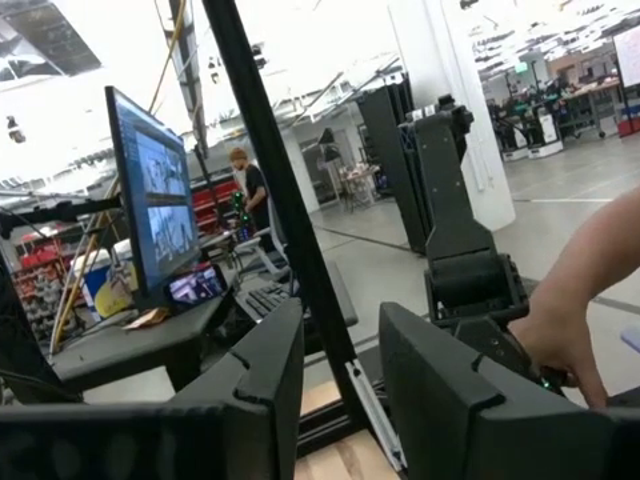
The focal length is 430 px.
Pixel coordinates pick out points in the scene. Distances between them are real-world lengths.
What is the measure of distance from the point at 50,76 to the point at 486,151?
3761 millimetres

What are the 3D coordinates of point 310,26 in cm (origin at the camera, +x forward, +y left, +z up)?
(452.7, 11.0, 224.3)

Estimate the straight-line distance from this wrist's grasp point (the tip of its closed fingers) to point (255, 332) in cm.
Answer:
3.2

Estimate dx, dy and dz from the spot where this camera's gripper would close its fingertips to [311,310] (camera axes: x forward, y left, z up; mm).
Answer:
(485, 19, -76)

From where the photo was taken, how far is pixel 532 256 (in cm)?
307.8

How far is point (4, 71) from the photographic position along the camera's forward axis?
318.4 centimetres

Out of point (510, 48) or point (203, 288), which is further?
point (510, 48)

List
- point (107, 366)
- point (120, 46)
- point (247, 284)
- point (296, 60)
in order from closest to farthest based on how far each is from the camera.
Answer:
point (107, 366) → point (247, 284) → point (120, 46) → point (296, 60)

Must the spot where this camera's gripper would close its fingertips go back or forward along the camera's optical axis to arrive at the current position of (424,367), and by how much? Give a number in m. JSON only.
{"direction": "back", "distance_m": 0.033}

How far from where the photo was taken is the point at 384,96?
3.720 metres

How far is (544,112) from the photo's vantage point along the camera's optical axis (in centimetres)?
519.8

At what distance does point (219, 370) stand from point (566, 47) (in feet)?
19.798

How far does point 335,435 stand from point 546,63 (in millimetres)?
5589

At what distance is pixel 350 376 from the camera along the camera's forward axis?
0.607 m

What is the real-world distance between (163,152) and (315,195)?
4.074 metres

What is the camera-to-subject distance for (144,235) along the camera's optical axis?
2.851ft

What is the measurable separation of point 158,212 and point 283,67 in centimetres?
415.2

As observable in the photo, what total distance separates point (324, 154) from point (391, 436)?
15.412ft

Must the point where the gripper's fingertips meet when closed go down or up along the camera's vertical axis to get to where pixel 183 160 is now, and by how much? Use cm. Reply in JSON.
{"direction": "up", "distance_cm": 27.4}

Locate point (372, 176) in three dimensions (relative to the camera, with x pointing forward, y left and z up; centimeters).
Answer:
(515.7, -61.7, 74.9)

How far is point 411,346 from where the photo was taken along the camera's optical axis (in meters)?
0.082

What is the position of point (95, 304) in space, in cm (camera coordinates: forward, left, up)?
(118.8, 63.4, -18.2)

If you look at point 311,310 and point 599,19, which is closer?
point 311,310

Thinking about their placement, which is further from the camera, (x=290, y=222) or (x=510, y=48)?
(x=510, y=48)

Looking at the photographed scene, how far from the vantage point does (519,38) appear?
195.91 inches

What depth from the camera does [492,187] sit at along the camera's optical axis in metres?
3.952

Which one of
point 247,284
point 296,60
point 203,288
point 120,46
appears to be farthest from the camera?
point 296,60
